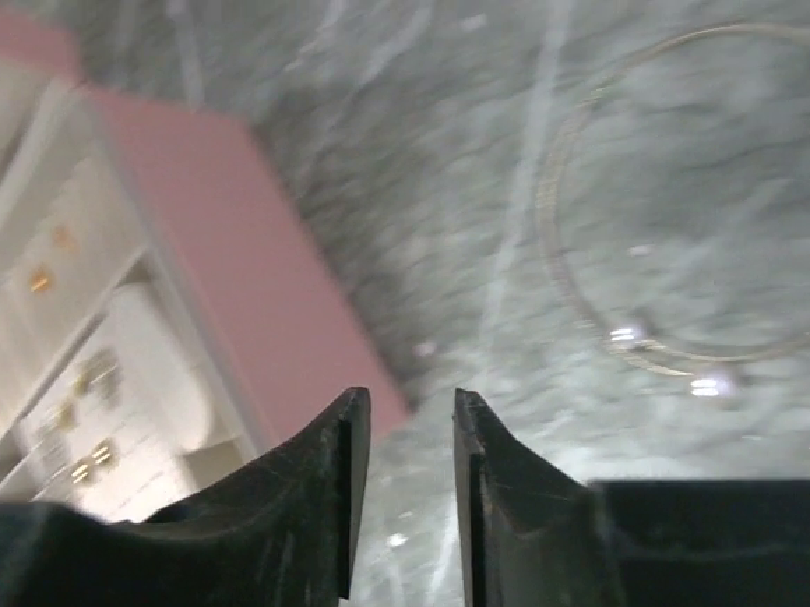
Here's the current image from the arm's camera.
Along the tool axis, the pink jewelry box at (80, 268) sits beyond the tool tip by 115 mm.
To line up with the pink jewelry box at (80, 268), the gripper must shift left.
